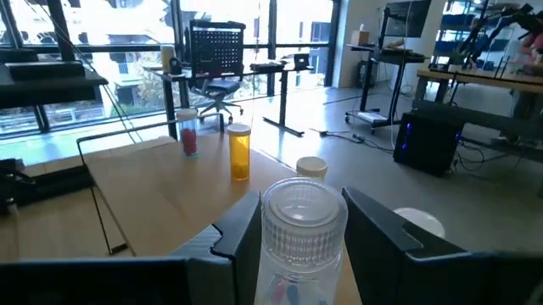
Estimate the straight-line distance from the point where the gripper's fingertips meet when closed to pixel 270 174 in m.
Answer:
0.229

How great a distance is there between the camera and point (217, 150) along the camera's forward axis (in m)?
0.393

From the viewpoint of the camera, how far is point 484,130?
2903mm

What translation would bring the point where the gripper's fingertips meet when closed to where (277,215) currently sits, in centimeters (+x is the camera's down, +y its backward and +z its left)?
(0.3, 1.6, 1.0)

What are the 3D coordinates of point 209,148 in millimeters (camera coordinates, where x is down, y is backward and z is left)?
(-6, -398, 97)

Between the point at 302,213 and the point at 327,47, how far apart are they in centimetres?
533.9

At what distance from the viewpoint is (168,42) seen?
10.571 feet

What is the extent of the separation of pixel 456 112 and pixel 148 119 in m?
3.326

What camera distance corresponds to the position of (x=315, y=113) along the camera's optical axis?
12.665 ft

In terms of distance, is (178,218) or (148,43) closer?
(178,218)

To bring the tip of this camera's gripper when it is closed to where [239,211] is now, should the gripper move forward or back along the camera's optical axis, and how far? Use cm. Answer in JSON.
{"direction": "back", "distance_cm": 2.6}

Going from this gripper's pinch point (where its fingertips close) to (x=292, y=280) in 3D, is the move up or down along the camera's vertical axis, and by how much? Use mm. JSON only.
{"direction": "down", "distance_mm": 27}

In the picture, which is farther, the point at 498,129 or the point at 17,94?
the point at 498,129

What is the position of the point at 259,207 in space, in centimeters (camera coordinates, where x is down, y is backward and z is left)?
(1.7, -8.8, 0.6)

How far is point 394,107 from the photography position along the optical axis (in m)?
3.285

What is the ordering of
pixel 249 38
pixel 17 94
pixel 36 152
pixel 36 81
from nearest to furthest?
pixel 17 94, pixel 36 81, pixel 36 152, pixel 249 38

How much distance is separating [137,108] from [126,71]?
45.6 centimetres

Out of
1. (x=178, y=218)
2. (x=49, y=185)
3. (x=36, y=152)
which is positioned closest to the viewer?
(x=178, y=218)

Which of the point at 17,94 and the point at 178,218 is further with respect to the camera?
the point at 17,94

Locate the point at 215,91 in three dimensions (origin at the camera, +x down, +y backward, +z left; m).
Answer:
(-0.774, -3.488, 0.777)

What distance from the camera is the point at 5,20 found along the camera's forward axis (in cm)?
125.4

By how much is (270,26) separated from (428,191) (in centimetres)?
322.1

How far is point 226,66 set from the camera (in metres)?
2.338

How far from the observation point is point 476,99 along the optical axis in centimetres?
305.1

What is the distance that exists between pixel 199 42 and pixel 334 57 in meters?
3.531

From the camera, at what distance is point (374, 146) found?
2.938 meters

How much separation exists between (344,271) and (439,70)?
9.617 ft
